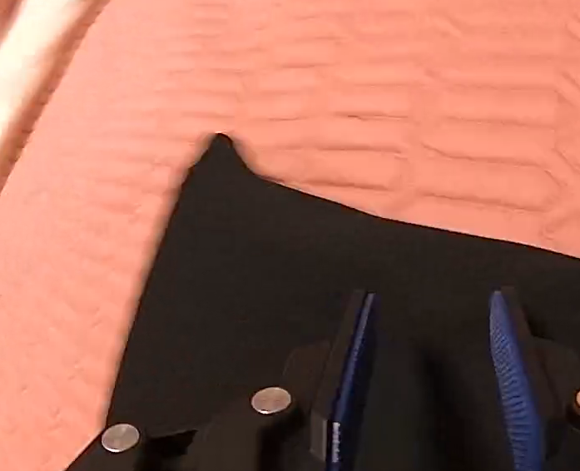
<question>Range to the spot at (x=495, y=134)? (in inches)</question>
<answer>about 7.4 in</answer>
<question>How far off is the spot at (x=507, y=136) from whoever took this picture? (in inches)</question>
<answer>about 7.2 in</answer>
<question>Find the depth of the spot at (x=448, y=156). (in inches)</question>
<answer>about 7.7 in</answer>
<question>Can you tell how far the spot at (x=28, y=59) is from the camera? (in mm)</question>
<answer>about 567 mm</answer>
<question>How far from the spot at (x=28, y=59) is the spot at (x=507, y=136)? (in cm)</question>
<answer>about 59.8 cm</answer>
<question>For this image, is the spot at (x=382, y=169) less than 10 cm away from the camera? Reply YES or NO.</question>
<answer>NO</answer>
